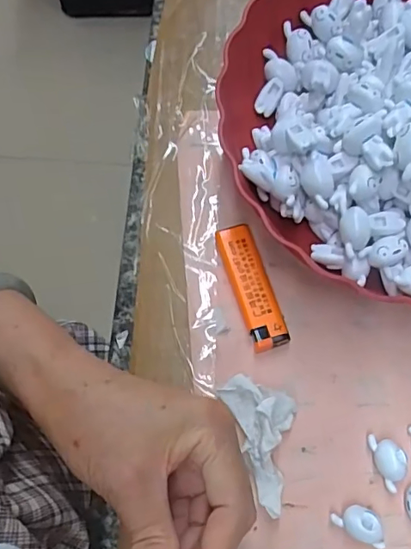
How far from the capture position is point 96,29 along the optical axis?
5.036 ft

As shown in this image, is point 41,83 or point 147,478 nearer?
point 147,478

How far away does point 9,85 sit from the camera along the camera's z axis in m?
1.875

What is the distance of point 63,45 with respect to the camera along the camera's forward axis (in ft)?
5.340

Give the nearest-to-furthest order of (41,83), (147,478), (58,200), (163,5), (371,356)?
(147,478) → (371,356) → (163,5) → (58,200) → (41,83)

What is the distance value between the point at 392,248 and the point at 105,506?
0.226 meters

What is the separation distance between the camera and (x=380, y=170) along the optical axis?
29.6 cm

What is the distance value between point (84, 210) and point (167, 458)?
109.5 centimetres

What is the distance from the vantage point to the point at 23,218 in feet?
4.167

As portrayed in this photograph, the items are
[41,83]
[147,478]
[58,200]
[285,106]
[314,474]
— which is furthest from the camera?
[41,83]

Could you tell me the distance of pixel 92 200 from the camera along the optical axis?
1.254m

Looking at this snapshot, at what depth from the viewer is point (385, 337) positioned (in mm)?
311

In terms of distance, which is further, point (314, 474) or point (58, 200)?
point (58, 200)

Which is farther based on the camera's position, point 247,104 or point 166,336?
point 247,104

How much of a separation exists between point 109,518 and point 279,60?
308mm

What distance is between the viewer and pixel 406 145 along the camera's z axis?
0.286 metres

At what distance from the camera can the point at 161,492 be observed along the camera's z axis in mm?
213

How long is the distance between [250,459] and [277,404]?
3.6 centimetres

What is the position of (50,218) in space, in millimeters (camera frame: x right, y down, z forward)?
(-353, -112, 1258)

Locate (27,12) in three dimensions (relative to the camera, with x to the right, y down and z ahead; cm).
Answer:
(-46.9, -67.6, 158.6)

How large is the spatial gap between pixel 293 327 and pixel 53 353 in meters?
0.147

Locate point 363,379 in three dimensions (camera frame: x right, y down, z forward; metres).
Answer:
(0.098, 0.066, 0.299)

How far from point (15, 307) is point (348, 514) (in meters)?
0.208
